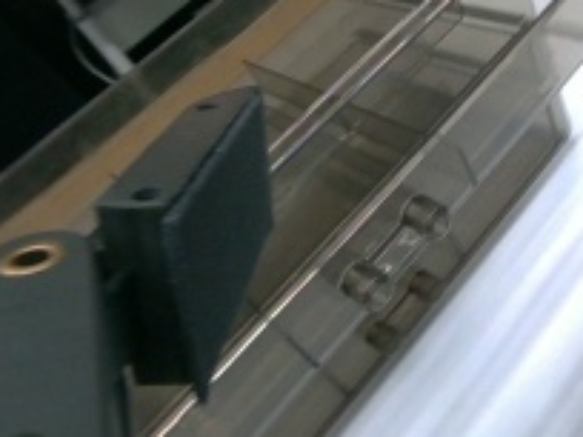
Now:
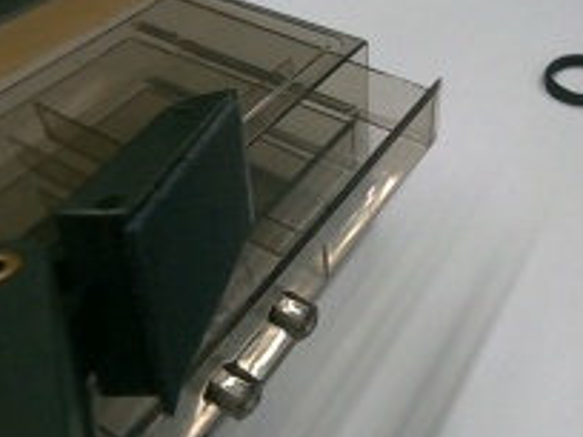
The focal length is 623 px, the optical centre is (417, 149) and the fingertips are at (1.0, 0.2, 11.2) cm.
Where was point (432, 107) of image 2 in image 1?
out of view
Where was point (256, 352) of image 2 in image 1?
[392, 252]
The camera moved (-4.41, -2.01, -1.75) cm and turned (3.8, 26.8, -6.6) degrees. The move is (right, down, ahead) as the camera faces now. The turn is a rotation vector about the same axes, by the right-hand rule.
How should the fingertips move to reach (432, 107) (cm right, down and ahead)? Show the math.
Same point in image 1: out of view, so can't triangulate
Depth ~ 23.1 cm
Right of the camera = (x - centre x) * depth / focal length = (432 - 417) * 23.1 / 623 = 0.6 cm
Down from the camera = (y - centre y) * depth / focal length = (107 - 149) * 23.1 / 623 = -1.6 cm
Offset = (right, down, depth) - fingertips = (0.6, -1.6, 23.1) - (1.0, 0.2, 11.2) = (-0.4, -1.8, 11.9) cm
Between the fingers? no
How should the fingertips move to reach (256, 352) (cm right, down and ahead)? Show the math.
Same point in image 1: (392, 252)
Lens distortion: small
Corrected for the turn = (392, 252) rotated by (-3.8, -26.8, 6.6) degrees = (50, 291)
Parallax in x = 50 - 256 = -206 px
Pixels from centre = 50 - 417 = -367 px
Depth = (focal length * move right - pixels from centre * move ahead) / parallax = (623 * (-4.41) - (-367) * (-1.75)) / (-206) = (-2747.43 - 642.25) / (-206) = -3389.68 / (-206) = 16.5 cm
Right of the camera = (x - centre x) * depth / focal length = (256 - 417) * 16.5 / 623 = -4.3 cm
Down from the camera = (y - centre y) * depth / focal length = (352 - 149) * 16.5 / 623 = 5.4 cm
Offset = (right, down, depth) - fingertips = (-4.3, 5.4, 16.5) - (1.0, 0.2, 11.2) = (-5.3, 5.2, 5.3) cm
Between the fingers? no
